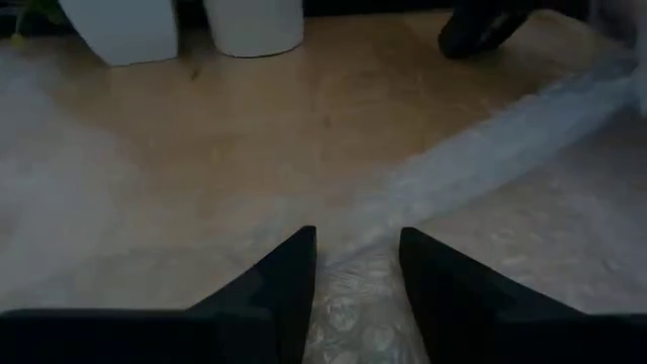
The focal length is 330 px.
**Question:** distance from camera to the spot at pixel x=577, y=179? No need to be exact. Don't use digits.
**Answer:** fourteen centimetres

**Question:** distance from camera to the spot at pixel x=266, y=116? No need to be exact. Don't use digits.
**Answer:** seventeen centimetres

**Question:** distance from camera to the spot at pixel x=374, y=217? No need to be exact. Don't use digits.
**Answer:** twelve centimetres

